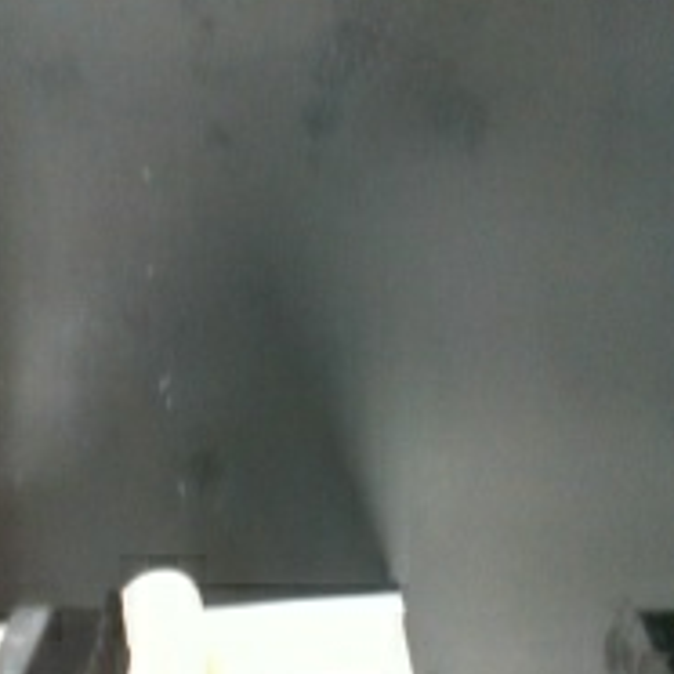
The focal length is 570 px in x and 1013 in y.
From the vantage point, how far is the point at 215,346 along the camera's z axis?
13.7 cm

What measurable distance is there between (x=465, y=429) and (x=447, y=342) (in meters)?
0.014

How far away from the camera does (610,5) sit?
13.3cm

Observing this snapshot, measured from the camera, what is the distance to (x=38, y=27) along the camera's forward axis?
0.400 feet

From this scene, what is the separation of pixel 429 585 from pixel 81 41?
0.112m

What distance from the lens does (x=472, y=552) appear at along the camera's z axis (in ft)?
0.500

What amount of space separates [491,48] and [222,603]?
10.1 cm

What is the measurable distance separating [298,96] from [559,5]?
0.198 feet

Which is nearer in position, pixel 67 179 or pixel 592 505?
pixel 67 179

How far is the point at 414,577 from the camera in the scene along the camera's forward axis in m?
0.152

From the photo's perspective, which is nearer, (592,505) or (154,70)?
(154,70)

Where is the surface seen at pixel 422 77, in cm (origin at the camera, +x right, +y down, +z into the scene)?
(1.9, -3.3, 13.1)

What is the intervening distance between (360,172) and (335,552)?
5.6 centimetres

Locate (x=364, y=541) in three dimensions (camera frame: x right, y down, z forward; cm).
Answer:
(0.7, 3.0, 14.9)

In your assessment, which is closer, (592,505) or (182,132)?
(182,132)

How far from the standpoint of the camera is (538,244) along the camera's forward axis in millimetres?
140

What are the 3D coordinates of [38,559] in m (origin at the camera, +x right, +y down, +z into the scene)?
(-0.074, 0.031, 0.141)

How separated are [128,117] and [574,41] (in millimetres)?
102

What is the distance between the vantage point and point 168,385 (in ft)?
0.450

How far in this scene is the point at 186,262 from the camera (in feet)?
0.436

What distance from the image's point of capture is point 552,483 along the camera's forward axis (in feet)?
0.496
